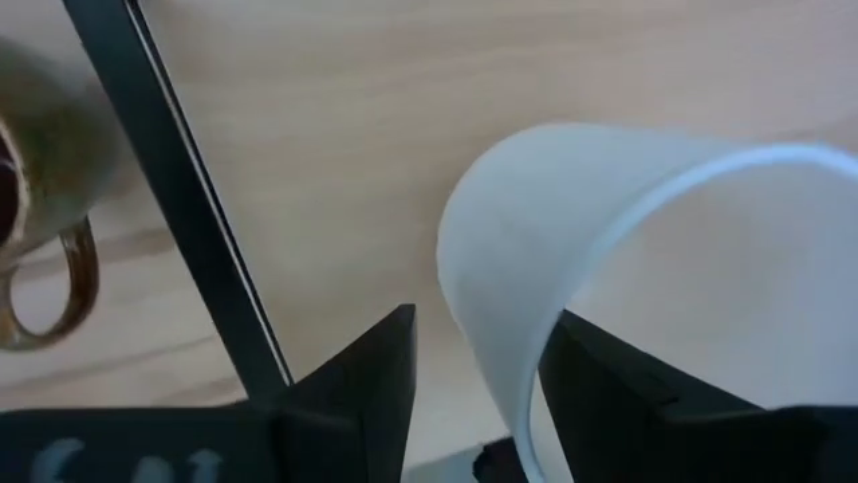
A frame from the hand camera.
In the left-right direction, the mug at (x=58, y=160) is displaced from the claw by 17 centimeters to the left.
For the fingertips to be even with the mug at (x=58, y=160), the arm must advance 8 centimeters.
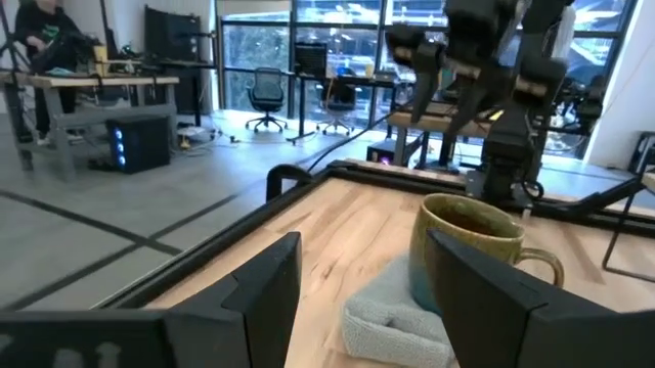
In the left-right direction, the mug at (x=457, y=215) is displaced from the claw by 13 centimeters to the right.
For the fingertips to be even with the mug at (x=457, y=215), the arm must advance 25 centimeters.
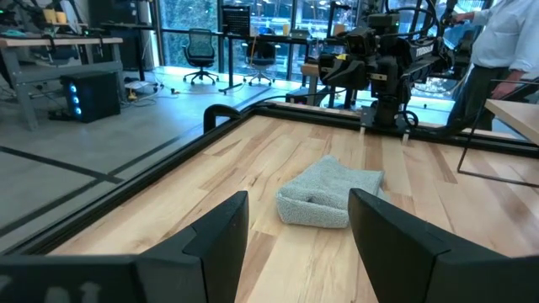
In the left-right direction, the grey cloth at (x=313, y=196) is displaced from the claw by 4 centimeters to the right.
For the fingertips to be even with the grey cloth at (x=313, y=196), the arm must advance 23 centimeters.
